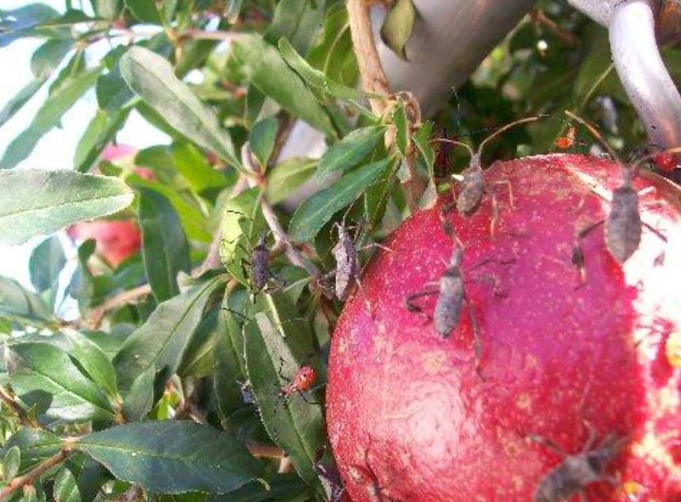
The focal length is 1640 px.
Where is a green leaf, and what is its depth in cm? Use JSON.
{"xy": [268, 382], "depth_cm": 43.7}
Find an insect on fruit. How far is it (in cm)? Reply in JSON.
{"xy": [449, 301], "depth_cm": 35.1}
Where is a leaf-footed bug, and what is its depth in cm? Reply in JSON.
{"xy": [476, 174], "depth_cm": 37.9}
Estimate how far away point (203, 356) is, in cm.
48.1
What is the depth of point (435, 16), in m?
0.48
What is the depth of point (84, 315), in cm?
56.2
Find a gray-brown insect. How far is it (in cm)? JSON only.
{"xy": [618, 213], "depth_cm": 34.9}
